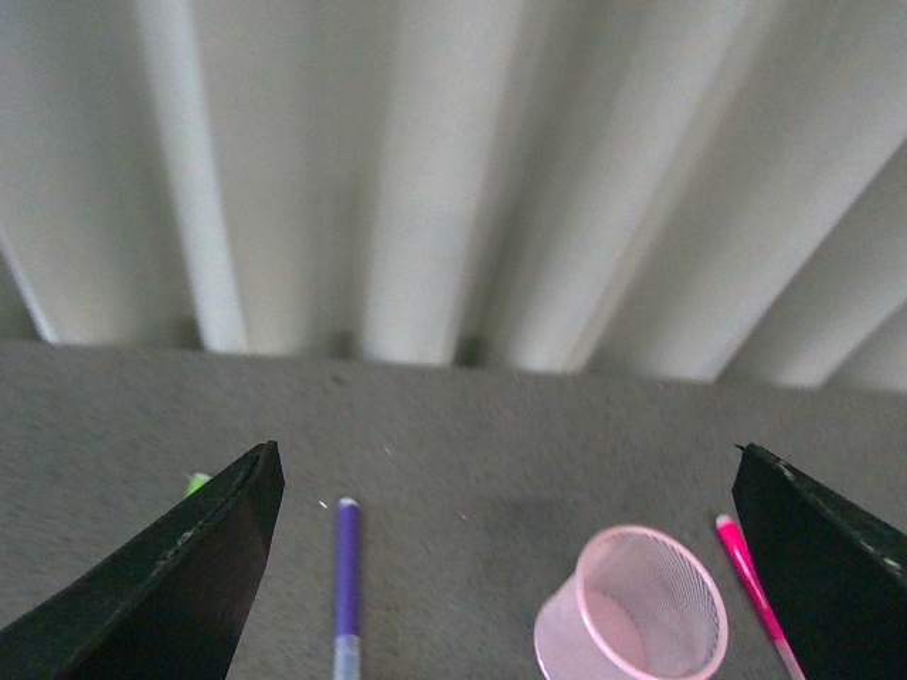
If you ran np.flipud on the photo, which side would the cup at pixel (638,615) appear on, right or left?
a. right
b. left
a

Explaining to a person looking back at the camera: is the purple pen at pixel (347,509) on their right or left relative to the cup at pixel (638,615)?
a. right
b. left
a

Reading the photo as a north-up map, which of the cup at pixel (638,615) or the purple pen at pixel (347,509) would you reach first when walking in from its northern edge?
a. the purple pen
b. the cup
a

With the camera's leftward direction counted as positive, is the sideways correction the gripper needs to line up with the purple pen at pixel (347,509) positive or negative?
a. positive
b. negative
a

